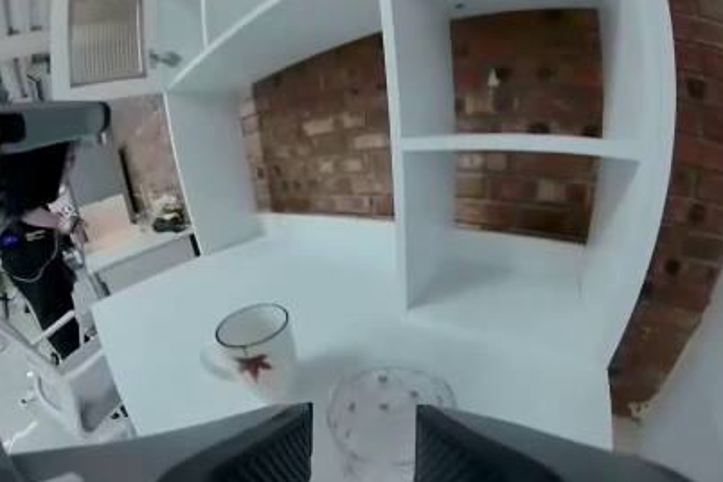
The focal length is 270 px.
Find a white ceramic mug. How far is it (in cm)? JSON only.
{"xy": [254, 353], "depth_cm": 24.0}
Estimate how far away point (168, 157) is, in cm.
137.2
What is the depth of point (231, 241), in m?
0.872
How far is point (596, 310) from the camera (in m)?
0.297
